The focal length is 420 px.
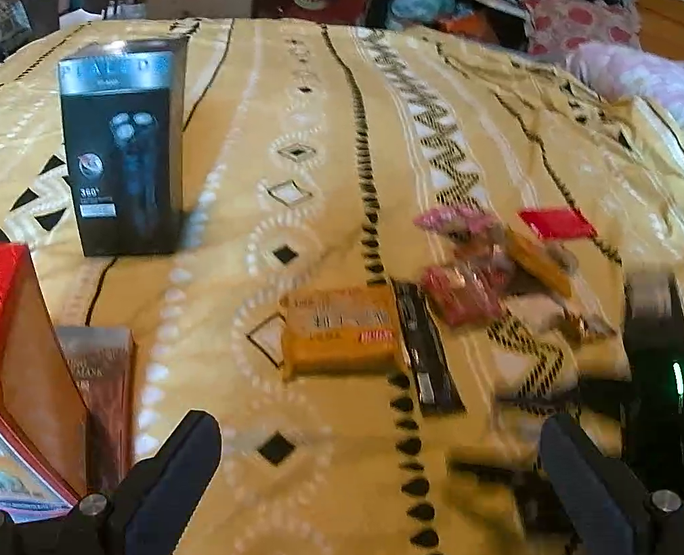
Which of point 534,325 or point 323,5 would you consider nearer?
point 534,325

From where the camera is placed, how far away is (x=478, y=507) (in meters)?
0.24

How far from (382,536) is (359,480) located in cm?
4.1

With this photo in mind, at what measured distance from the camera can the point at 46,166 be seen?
1.379ft

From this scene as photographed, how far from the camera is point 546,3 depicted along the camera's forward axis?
107.5 centimetres

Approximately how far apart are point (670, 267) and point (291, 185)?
1.779ft

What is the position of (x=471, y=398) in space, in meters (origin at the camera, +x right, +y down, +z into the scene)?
(0.100, 0.094, 0.302)

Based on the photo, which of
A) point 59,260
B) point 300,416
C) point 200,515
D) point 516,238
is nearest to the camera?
point 200,515

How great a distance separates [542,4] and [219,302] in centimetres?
144.2

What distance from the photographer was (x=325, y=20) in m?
1.39

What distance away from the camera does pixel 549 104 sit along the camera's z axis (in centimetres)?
78.6

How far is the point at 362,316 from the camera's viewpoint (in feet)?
1.07

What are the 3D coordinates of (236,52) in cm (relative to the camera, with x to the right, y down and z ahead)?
(-23.3, -47.8, 77.5)

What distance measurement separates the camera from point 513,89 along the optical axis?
0.86 metres

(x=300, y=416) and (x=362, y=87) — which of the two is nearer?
(x=300, y=416)

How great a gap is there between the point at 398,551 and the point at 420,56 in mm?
1074

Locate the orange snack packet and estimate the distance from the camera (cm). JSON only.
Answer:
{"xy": [343, 340], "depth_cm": 30.8}

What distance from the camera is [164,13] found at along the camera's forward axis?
4.088 ft
